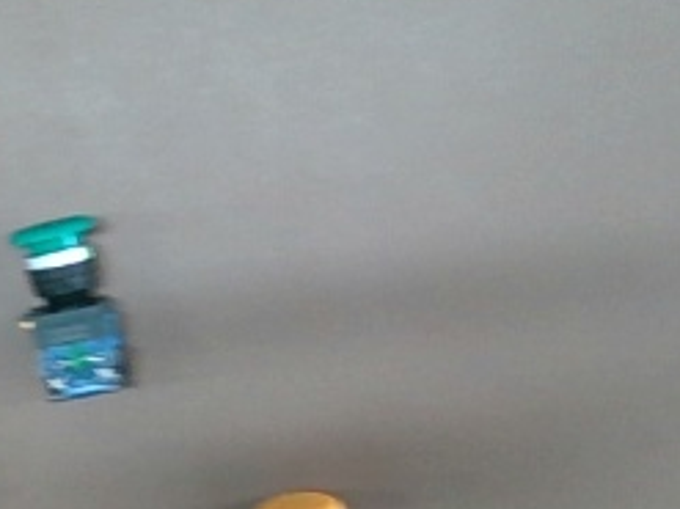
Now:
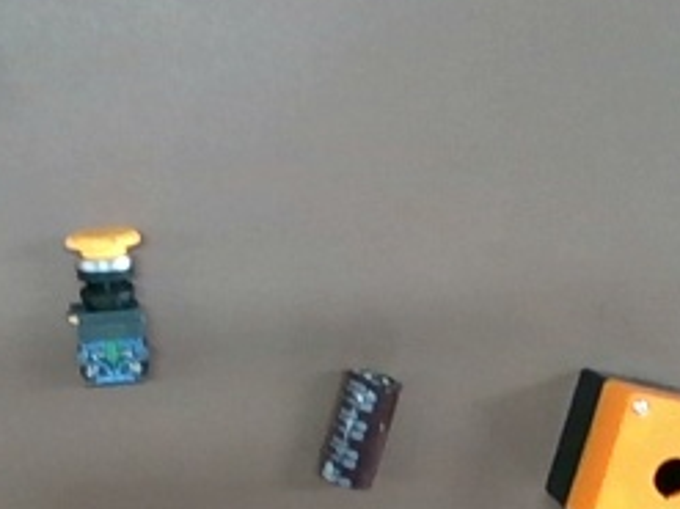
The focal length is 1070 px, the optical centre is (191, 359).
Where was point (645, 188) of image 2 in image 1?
out of view
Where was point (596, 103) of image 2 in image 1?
out of view
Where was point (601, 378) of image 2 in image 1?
out of view
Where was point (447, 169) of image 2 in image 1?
out of view
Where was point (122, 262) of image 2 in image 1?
out of view
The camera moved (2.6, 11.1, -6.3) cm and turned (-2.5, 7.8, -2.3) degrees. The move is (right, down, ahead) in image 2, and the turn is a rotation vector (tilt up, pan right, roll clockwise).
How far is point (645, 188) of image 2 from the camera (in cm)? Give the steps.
Same point in image 1: out of view, so can't triangulate
Depth ~ 57.9 cm
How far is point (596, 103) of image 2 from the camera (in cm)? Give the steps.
Same point in image 1: out of view, so can't triangulate
Depth ~ 56.8 cm
